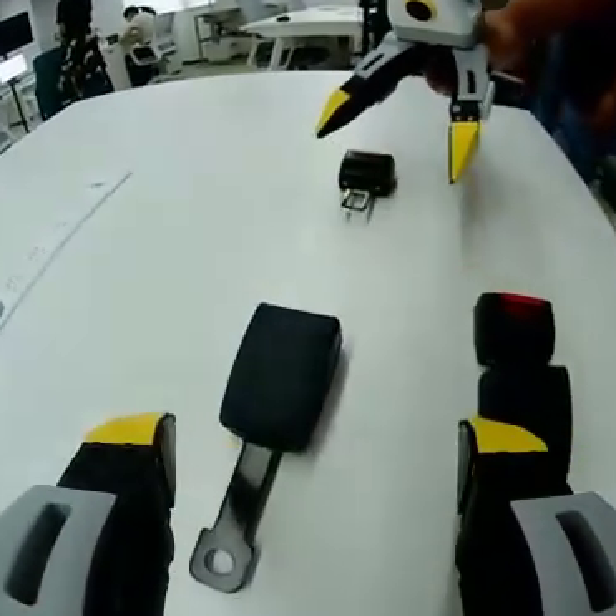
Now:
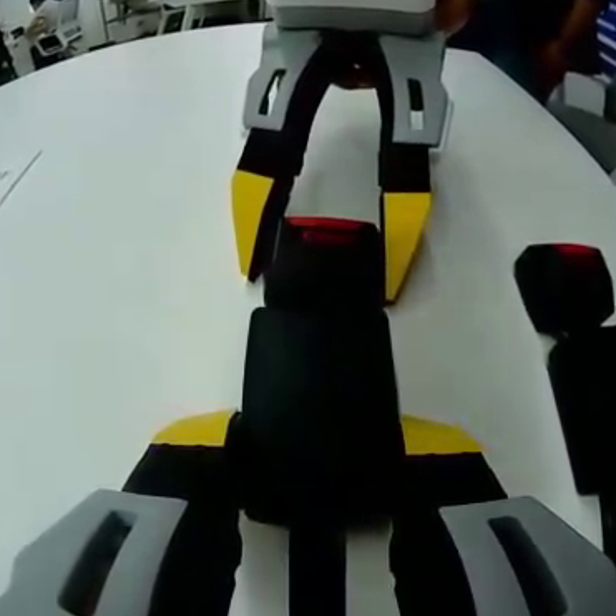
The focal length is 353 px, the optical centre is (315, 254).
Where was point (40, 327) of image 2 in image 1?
[122, 301]
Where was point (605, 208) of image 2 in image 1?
[600, 268]
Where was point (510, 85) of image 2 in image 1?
[549, 145]
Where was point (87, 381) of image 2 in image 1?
[149, 339]
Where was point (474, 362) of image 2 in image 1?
[417, 374]
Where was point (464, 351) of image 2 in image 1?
[411, 364]
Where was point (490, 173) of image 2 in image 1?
[490, 231]
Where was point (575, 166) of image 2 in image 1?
[583, 228]
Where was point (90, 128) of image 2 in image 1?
[177, 157]
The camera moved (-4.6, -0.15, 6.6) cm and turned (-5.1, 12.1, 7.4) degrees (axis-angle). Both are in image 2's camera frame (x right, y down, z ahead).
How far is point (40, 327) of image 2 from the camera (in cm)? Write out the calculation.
Same point in image 1: (122, 301)
Lens distortion: too large to triangulate
Depth: about 14.4 cm
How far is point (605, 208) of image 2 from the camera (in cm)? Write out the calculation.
Same point in image 1: (600, 268)
Lens distortion: too large to triangulate
Depth: about 22.0 cm
